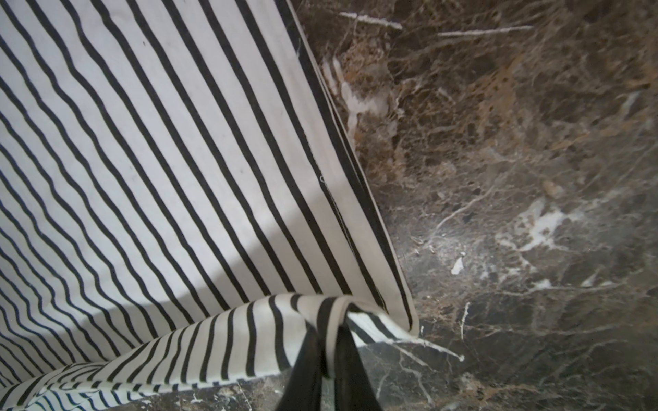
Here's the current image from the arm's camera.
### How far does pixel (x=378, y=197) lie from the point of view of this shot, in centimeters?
Close to 13.4 centimeters.

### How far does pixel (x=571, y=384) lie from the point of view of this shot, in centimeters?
Close to 15.2 centimeters.

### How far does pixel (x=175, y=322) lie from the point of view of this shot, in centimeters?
Close to 18.2 centimeters.

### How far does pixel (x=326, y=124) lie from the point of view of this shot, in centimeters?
Close to 12.6 centimeters.

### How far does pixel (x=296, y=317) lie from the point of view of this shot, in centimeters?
Close to 13.8 centimeters.

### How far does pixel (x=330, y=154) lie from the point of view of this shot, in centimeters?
Close to 13.1 centimeters.

